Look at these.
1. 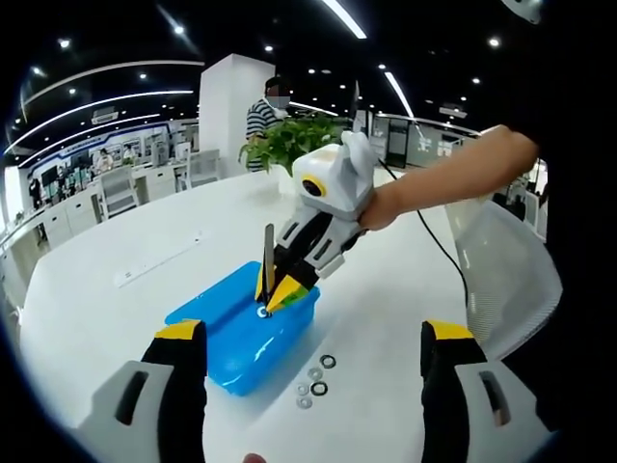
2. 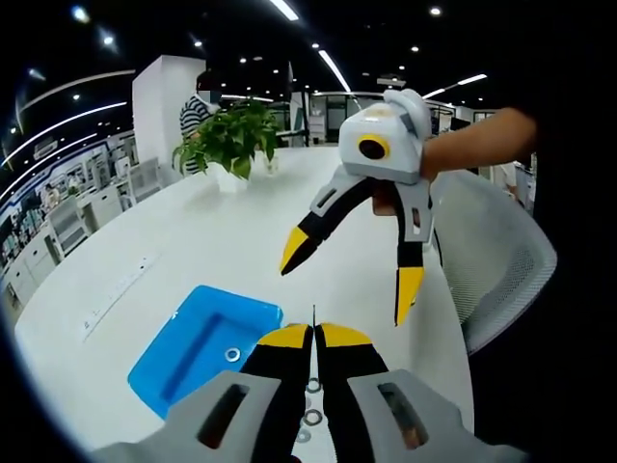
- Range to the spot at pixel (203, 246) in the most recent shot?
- 0.398m
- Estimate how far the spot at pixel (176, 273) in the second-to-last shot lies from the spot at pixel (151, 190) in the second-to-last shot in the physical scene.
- 2.316m
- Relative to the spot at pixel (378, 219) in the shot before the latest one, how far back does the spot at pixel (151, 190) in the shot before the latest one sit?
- 1.612m
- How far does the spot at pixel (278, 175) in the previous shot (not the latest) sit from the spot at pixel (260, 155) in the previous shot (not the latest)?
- 0.112m
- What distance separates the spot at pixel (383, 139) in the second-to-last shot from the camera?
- 5.024m
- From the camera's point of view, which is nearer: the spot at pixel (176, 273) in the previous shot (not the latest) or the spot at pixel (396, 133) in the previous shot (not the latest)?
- the spot at pixel (176, 273) in the previous shot (not the latest)
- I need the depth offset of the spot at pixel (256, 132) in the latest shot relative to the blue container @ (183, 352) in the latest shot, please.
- 0.407m
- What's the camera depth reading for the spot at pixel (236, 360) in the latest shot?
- 0.186m
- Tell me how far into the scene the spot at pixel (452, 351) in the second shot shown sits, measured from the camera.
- 0.174m
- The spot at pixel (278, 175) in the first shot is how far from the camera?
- 0.781m
